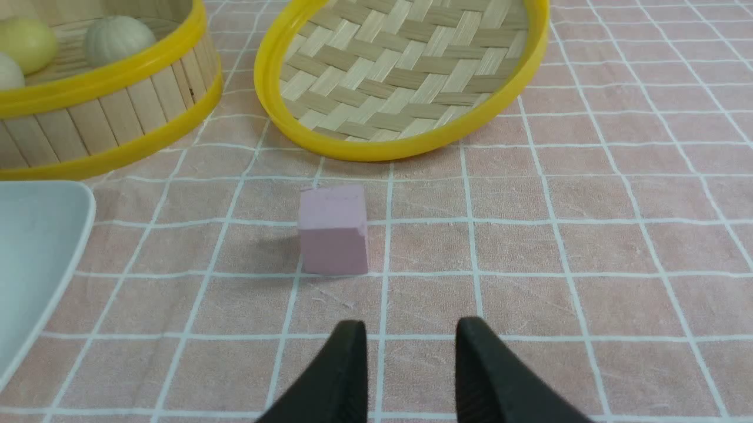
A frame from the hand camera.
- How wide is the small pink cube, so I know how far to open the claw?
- About 0.034m.
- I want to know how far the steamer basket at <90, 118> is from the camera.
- About 0.353m.
